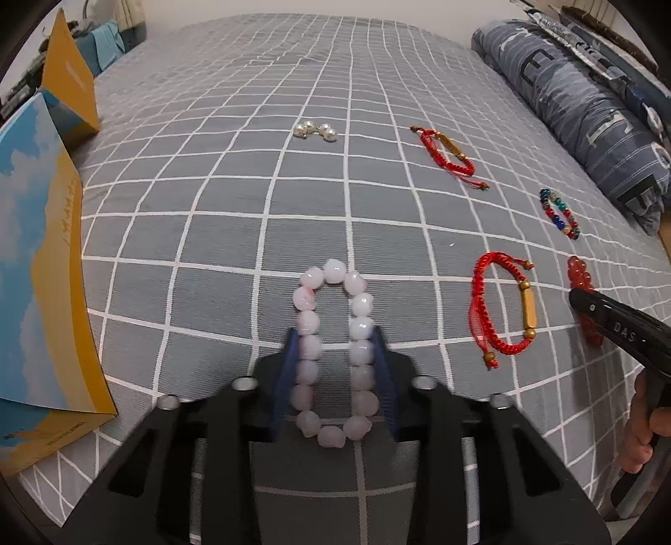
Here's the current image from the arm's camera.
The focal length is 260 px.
<question>Is the camera more than 21 cm away from the spot at (347, 424)?</question>
<answer>no</answer>
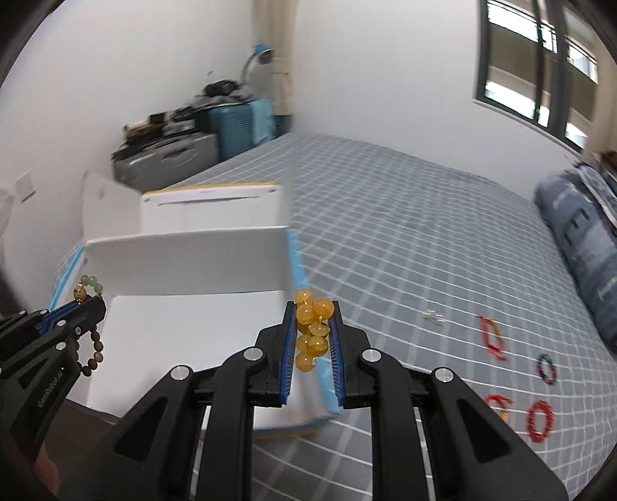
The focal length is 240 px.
<question>Is the camera more than 100 cm away from the spot at (211, 169)?</question>
<answer>no</answer>
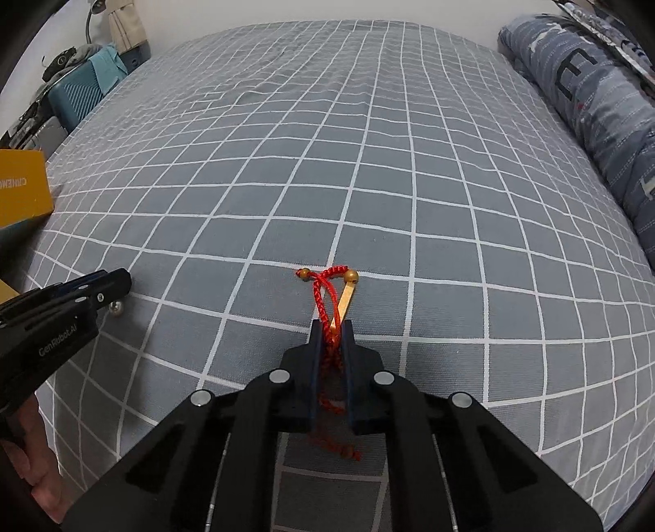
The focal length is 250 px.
<question>Is the camera more than 10 cm away from the spot at (173, 105)?</question>
<answer>yes</answer>
